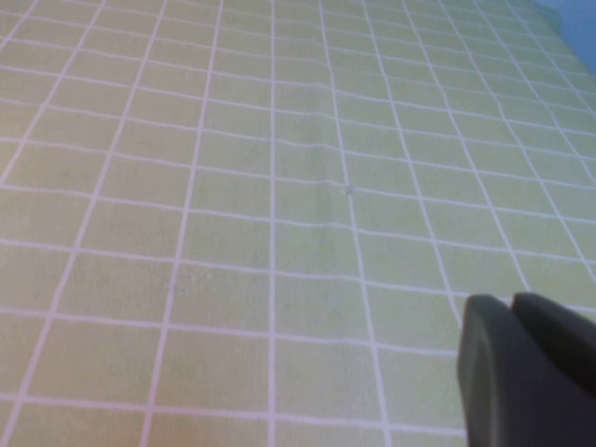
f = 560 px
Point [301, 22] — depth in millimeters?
563 mm
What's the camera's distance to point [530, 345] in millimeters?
93 mm
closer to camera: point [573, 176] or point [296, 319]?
Point [296, 319]
